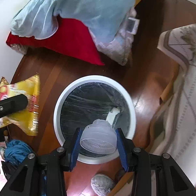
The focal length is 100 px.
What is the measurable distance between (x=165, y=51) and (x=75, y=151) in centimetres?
38.0

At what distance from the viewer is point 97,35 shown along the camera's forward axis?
0.238 m

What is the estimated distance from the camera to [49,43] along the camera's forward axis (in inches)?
21.67

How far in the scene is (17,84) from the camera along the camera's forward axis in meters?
0.115

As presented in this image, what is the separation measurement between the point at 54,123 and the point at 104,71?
430mm

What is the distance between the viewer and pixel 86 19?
169 mm

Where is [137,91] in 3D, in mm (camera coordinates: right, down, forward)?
(212, -38, 502)

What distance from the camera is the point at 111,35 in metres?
0.200

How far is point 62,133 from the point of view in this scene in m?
0.297

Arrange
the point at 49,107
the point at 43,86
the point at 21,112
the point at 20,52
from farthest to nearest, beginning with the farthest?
1. the point at 20,52
2. the point at 43,86
3. the point at 49,107
4. the point at 21,112

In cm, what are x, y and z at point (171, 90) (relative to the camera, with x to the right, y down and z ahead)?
(27.8, -3.5, 30.6)

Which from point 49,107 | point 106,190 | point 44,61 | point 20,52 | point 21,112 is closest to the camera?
point 21,112

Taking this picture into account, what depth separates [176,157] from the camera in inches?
3.05

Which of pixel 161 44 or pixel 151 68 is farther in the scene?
pixel 151 68

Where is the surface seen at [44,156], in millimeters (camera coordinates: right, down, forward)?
(-45, 49, 66)

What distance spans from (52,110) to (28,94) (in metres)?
0.628

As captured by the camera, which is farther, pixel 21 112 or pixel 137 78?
pixel 137 78

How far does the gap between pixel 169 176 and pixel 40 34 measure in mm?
524

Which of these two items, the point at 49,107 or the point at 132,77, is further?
the point at 49,107

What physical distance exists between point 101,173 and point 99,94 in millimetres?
443

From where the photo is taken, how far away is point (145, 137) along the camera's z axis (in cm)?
43.0

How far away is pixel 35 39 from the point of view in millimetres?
554

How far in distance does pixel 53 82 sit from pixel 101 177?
2.470ft
